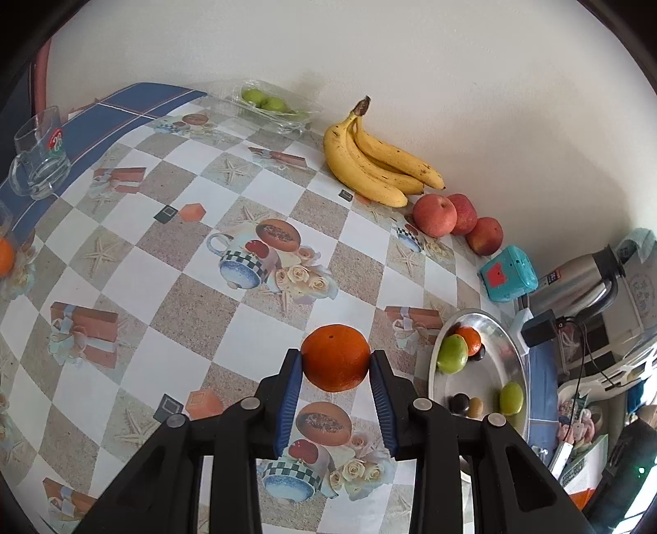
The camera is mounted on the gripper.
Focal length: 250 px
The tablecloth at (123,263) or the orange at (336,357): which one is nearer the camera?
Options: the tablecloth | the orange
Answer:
the orange
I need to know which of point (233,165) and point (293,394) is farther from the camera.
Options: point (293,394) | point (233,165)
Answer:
point (233,165)
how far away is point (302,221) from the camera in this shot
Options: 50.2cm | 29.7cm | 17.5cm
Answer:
29.7cm
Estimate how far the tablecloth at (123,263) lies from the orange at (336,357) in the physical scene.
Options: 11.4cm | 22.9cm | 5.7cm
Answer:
22.9cm
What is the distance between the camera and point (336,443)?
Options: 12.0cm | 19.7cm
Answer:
19.7cm
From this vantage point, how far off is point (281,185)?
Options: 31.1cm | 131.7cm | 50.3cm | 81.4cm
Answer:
31.1cm
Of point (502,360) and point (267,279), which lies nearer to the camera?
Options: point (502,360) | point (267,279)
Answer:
point (267,279)
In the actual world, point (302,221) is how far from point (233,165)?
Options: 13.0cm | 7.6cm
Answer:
13.0cm
